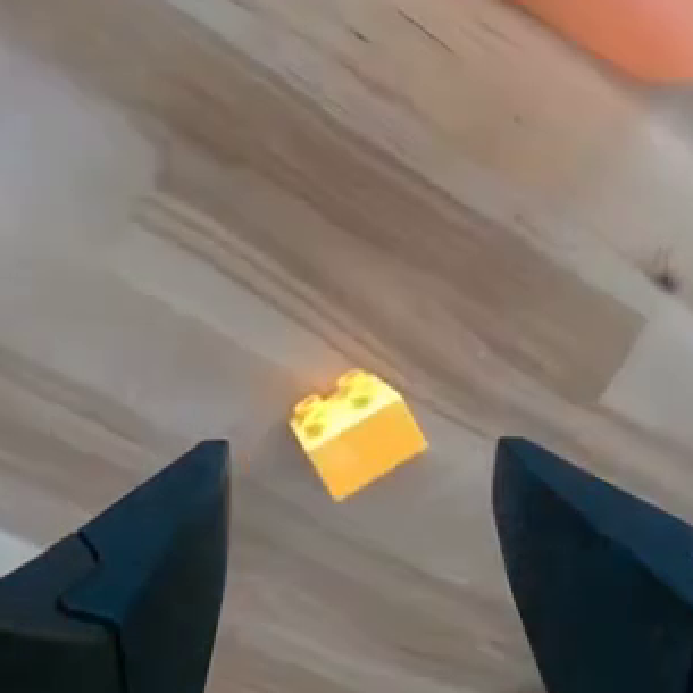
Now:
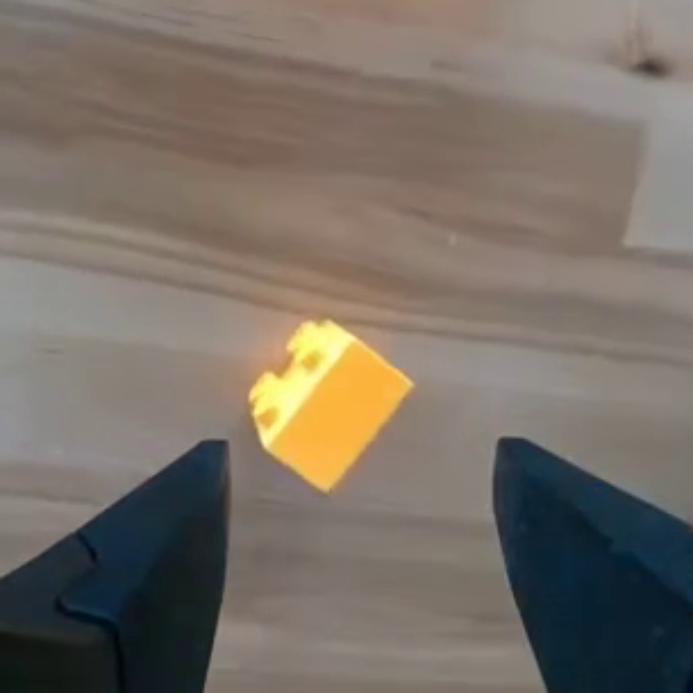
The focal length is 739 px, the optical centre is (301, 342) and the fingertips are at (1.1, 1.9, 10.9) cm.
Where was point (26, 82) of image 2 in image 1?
[226, 113]
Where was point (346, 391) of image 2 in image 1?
[380, 432]
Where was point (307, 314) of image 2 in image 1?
[359, 364]
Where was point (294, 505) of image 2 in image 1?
[303, 509]
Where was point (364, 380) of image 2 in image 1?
[395, 430]
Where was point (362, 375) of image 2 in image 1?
[395, 425]
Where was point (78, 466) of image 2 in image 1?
[143, 412]
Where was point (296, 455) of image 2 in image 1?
[326, 466]
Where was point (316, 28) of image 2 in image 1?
[445, 159]
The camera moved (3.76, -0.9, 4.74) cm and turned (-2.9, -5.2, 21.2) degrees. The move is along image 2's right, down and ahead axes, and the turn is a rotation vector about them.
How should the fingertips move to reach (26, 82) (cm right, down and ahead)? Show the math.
In image 1: (226, 113)
Lens distortion: small
With the camera's turn undone = (226, 113) rotated by (2.9, 5.2, -21.2) degrees = (206, 106)
Disparity in x = 206 - 26 = 180 px
Pixels from centre = 206 - 301 = -95 px
Depth = (focal length × move right - pixels from centre × move ahead) / disparity = (739 × 3.76 - (-95) × 4.74) / 180 = (2778.64 - (-450.3)) / 180 = 3228.94 / 180 = 17.9 cm
Right of the camera = (x - centre x) × depth / focal length = (26 - 301) × 17.9 / 739 = -6.7 cm
Down from the camera = (y - centre y) × depth / focal length = (82 - 342) × 17.9 / 739 = -6.3 cm
Offset = (right, down, depth) - fingertips = (-6.7, -6.3, 17.9) - (1.1, 1.9, 10.9) = (-7.8, -8.2, 7.0) cm
Between the fingers? no
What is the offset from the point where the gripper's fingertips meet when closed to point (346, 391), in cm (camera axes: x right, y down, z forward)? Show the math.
In image 1: (380, 432)
Lens distortion: small
With the camera's turn undone = (380, 432) rotated by (2.9, 5.2, -21.2) degrees = (468, 349)
Disparity in x = 468 - 346 = 122 px
Pixels from centre = 468 - 301 = 167 px
Depth = (focal length × move right - pixels from centre × move ahead) / disparity = (739 × 3.76 - 167 × 4.74) / 122 = (2778.64 - 791.58) / 122 = 1987.06 / 122 = 16.3 cm
Right of the camera = (x - centre x) × depth / focal length = (346 - 301) × 16.3 / 739 = 1.0 cm
Down from the camera = (y - centre y) × depth / focal length = (391 - 342) × 16.3 / 739 = 1.1 cm
Offset = (right, down, depth) - fingertips = (1.0, 1.1, 16.3) - (1.1, 1.9, 10.9) = (-0.1, -0.8, 5.4) cm
Between the fingers? no
